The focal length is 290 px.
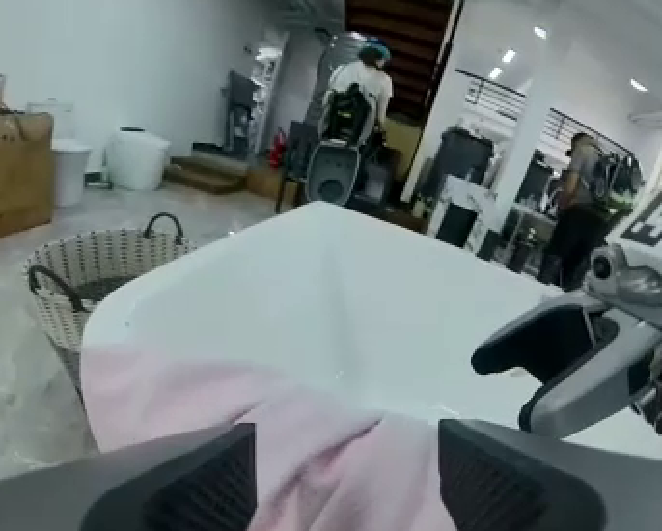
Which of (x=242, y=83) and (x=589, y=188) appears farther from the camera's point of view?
(x=242, y=83)

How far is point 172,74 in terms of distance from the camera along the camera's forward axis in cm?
268.1

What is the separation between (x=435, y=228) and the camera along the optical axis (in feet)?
7.929

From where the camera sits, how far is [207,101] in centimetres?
338.7

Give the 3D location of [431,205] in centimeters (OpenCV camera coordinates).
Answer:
(104.6, -64.0, 293.2)

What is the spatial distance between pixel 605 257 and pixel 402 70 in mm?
4440

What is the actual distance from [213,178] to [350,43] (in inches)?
81.19

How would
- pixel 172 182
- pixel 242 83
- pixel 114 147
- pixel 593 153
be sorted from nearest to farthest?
pixel 593 153 < pixel 114 147 < pixel 172 182 < pixel 242 83

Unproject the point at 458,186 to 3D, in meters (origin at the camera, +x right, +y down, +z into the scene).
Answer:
(1.056, -0.676, 2.274)

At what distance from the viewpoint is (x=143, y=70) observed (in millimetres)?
2330

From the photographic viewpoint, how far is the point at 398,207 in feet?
9.866

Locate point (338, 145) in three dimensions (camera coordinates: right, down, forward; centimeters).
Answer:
(4.3, -75.8, 178.1)

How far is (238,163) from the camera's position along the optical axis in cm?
338.2

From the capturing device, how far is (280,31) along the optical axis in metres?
3.957

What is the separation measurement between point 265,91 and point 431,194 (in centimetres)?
320.3

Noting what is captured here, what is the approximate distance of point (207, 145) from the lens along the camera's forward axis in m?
3.702

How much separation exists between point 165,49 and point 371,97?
2.406 meters

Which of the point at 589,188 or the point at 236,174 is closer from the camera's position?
the point at 589,188

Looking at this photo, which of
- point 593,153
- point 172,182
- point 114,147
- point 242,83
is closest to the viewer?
point 593,153

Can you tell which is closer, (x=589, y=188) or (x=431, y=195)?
(x=589, y=188)

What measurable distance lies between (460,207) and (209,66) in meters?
3.354

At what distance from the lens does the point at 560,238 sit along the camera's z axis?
1.981 m

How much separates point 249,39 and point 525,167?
3952mm
